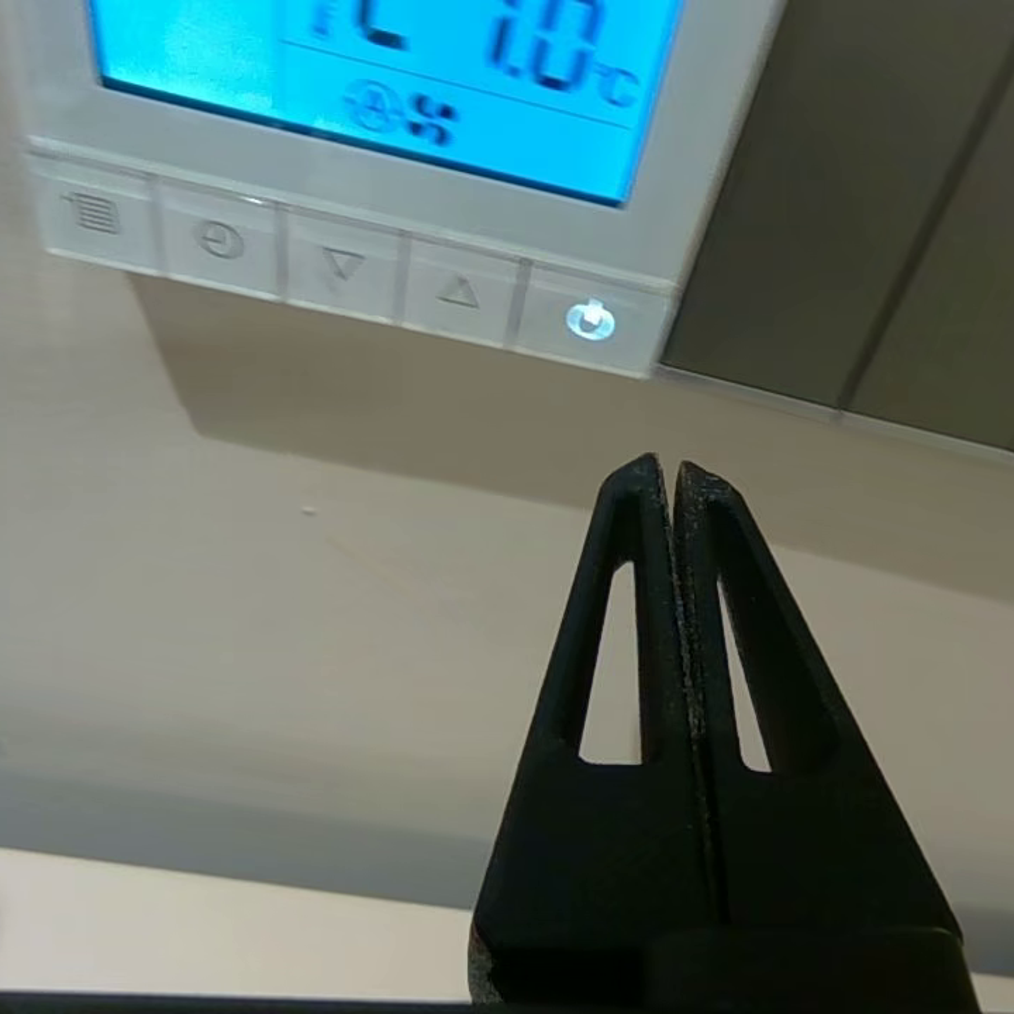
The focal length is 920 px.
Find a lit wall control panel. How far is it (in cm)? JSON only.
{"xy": [717, 138], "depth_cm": 11.0}
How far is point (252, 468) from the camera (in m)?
0.172
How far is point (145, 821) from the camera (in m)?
0.277
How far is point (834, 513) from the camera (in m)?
0.175
